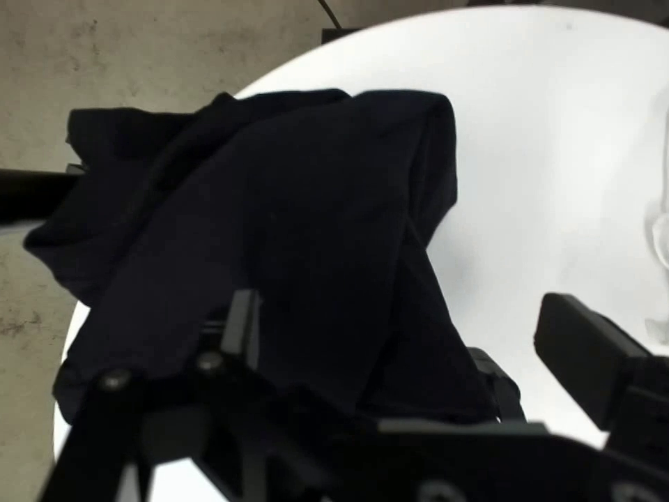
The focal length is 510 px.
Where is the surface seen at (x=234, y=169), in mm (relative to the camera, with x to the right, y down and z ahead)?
(-47, -38, 235)

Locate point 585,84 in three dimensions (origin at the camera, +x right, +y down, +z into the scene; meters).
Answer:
(0.230, -0.153, 0.487)

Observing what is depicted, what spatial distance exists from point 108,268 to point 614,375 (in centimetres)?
19.4

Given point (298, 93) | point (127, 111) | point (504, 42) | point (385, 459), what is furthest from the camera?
point (504, 42)

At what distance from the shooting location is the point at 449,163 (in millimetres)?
363

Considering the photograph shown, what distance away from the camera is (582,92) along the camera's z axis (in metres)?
0.488

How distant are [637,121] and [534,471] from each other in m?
0.492

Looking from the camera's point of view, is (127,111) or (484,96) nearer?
(127,111)

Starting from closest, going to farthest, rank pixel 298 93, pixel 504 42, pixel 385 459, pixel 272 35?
1. pixel 385 459
2. pixel 298 93
3. pixel 504 42
4. pixel 272 35

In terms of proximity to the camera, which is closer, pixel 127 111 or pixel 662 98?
pixel 127 111

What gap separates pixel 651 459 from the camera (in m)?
0.086

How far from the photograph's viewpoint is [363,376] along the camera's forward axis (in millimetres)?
222

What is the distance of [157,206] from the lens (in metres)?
0.222

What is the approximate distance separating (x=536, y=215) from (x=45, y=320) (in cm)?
122.7

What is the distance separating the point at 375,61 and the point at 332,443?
0.460 metres

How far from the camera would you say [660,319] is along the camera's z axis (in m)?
0.504

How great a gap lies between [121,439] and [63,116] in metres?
1.397

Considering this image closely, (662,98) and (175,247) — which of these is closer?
(175,247)

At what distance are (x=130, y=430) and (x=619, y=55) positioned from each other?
53.5 cm

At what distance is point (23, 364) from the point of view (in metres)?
1.269

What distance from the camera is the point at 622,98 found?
0.488m

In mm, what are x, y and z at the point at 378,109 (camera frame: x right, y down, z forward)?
(26, -84, 308)

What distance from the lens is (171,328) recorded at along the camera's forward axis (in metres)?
0.224
